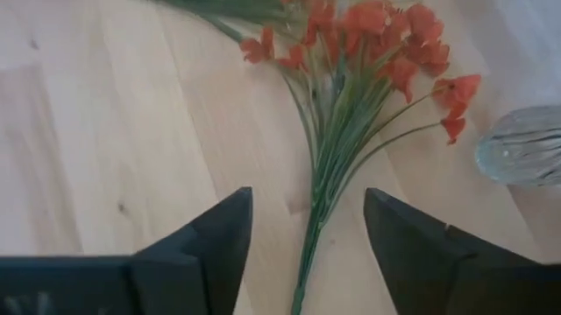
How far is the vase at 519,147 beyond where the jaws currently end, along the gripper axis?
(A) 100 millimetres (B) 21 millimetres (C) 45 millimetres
(A) 100 millimetres
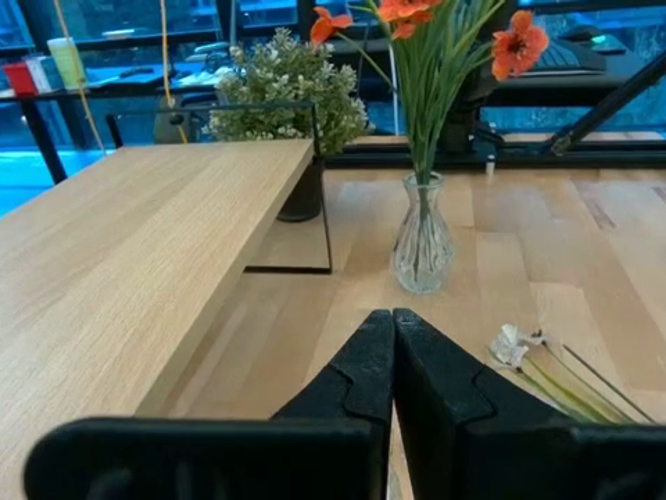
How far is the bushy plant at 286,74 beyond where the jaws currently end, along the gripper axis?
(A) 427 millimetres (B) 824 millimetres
(A) 427 millimetres
